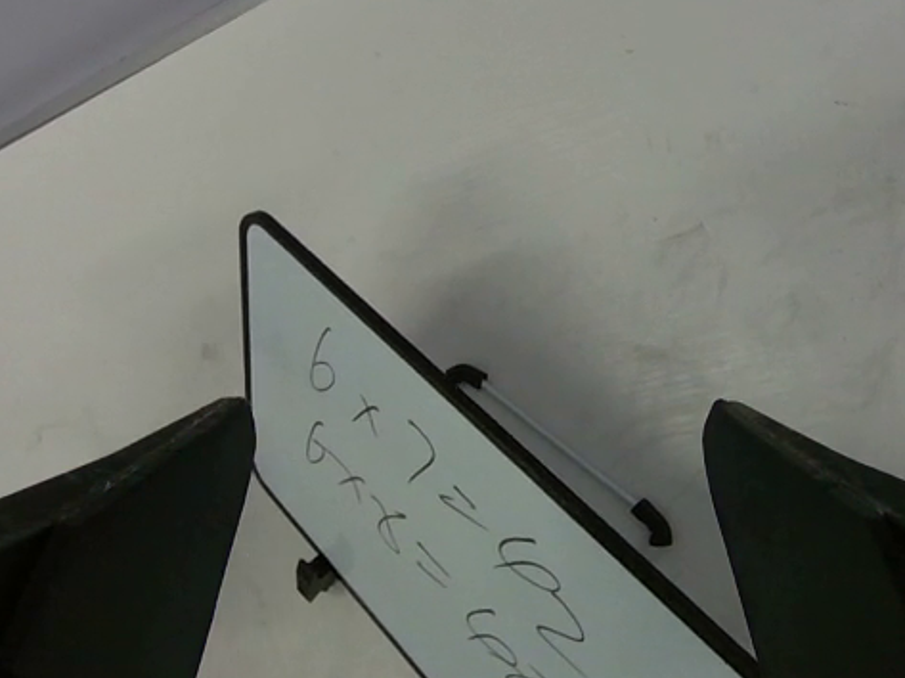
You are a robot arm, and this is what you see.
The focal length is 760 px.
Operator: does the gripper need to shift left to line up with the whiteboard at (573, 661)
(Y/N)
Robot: N.
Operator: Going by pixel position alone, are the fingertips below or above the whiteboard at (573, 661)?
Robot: Above.
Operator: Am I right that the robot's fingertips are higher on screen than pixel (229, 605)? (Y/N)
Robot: Y.
